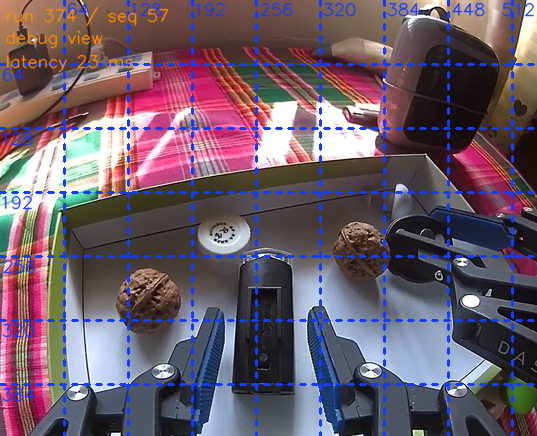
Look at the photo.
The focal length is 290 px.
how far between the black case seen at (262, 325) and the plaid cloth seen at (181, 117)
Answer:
0.197 metres
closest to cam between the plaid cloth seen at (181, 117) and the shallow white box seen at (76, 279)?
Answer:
The shallow white box
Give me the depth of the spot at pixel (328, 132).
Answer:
0.254 metres
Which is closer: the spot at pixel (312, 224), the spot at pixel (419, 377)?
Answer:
The spot at pixel (419, 377)
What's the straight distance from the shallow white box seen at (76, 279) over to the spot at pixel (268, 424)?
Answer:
0.118 metres
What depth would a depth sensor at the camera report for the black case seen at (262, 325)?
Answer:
0.113 metres
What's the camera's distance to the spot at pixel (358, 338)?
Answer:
0.134 metres
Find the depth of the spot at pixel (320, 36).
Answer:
0.455 metres
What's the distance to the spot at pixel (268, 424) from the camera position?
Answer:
0.102 metres
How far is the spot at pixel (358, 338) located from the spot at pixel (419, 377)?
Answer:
0.042 metres
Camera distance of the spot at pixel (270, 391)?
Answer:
0.101 metres
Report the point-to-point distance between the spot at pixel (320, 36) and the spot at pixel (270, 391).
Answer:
0.545 metres
